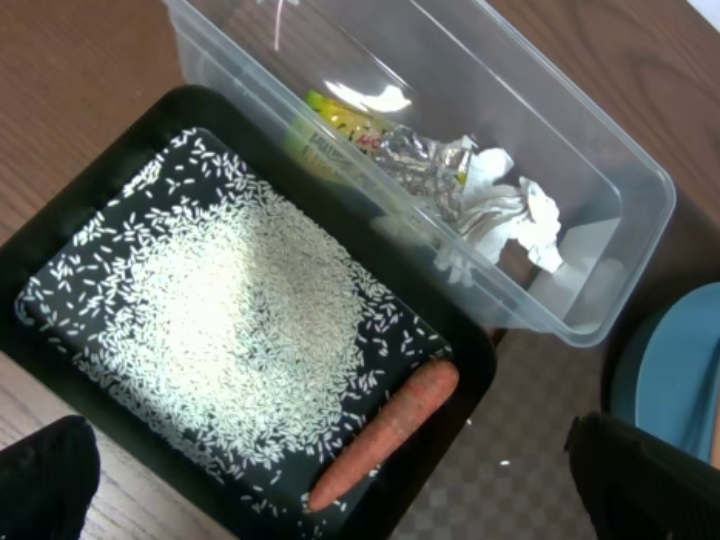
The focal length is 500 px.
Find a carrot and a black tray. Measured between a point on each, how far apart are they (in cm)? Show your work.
Carrot: at (424, 392), depth ≈ 32.1 cm
Black tray: at (191, 107), depth ≈ 32.0 cm
Difference in the image plane ≈ 23.6 cm
Depth difference = 32.1 − 32.0 = 0.1 cm
Distance = √(difference in the image plane² + depth difference²) = √(23.6² + 0.1²) = 23.6 cm
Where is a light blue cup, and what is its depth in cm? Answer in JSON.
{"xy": [668, 372], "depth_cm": 39.6}
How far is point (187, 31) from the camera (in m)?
0.266
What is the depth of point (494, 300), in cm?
29.6
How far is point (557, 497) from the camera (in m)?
0.360
